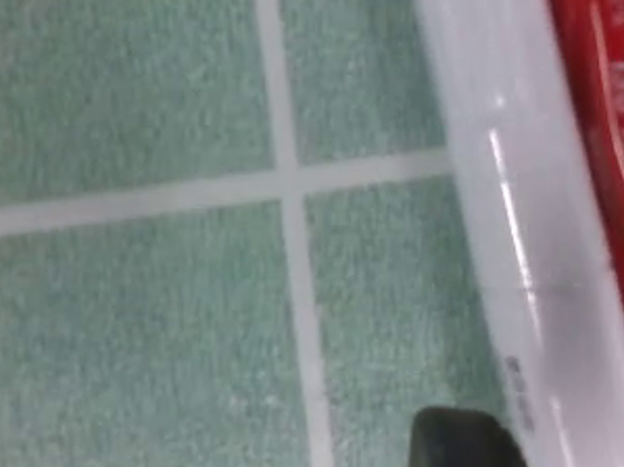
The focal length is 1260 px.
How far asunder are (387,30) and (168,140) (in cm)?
2.8

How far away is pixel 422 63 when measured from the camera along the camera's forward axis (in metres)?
0.148

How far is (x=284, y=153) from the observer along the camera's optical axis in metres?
0.145

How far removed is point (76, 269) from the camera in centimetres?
14.1

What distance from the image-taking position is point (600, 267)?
141 millimetres

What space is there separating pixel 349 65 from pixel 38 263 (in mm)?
42

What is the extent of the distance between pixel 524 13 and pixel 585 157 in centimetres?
1.7

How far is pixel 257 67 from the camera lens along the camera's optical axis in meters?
0.144

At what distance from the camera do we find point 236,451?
5.78 inches

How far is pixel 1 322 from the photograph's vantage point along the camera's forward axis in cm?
14.0

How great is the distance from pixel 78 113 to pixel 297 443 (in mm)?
46

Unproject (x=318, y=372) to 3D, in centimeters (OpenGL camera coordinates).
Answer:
(0.1, -1.6, -14.8)

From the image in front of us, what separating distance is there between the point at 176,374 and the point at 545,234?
44 millimetres

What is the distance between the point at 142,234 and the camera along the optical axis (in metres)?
0.142

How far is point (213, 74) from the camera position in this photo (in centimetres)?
14.3

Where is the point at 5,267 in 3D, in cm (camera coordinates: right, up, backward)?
(-3.4, -0.4, -14.0)

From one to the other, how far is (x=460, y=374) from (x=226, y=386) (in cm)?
2.8

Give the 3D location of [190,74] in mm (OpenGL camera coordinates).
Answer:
(-14, 18, -142)
